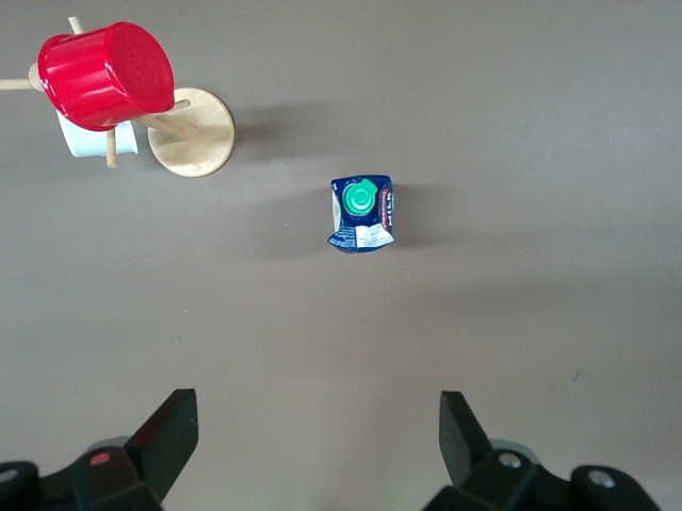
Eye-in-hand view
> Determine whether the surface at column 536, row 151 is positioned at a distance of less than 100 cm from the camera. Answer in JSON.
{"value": true}
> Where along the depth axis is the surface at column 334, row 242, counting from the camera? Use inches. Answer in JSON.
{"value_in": 16.2}
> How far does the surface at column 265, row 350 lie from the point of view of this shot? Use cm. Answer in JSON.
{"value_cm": 64.7}
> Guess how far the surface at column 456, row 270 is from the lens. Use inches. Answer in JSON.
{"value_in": 24.2}
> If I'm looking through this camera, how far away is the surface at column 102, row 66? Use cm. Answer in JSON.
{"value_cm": 30.9}
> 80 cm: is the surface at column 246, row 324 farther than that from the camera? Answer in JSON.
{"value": false}
